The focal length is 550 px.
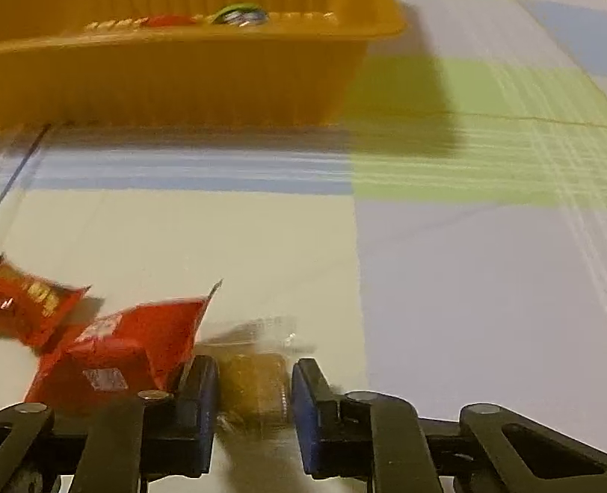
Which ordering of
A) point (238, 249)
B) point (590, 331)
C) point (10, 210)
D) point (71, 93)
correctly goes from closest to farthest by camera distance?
point (590, 331), point (238, 249), point (10, 210), point (71, 93)

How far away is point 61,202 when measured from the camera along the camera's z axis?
25.0 cm

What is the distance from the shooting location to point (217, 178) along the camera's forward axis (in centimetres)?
26.0

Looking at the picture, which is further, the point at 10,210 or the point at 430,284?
the point at 10,210

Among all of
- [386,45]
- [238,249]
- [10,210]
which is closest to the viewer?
[238,249]

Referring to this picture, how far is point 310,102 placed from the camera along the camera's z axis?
27.3 cm

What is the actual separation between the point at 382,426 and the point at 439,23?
379mm

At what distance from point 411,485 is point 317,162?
8.35 inches

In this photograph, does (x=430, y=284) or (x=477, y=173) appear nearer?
(x=430, y=284)

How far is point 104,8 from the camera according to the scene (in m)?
0.404

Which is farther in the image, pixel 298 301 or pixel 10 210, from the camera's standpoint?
pixel 10 210

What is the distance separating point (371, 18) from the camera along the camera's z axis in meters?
0.272

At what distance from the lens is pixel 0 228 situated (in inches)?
9.33

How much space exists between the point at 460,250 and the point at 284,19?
255mm

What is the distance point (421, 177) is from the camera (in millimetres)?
259

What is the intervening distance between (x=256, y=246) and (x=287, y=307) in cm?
3.4

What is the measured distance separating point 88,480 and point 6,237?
202 millimetres

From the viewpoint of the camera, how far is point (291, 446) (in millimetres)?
164

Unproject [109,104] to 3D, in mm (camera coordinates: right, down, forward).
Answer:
(-103, -76, 279)

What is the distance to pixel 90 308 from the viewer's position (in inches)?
7.99

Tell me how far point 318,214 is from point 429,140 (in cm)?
8.2

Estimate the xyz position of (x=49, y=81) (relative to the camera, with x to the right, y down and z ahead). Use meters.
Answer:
(-0.132, -0.087, 0.264)

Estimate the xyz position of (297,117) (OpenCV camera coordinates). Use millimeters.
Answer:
(-2, -66, 284)
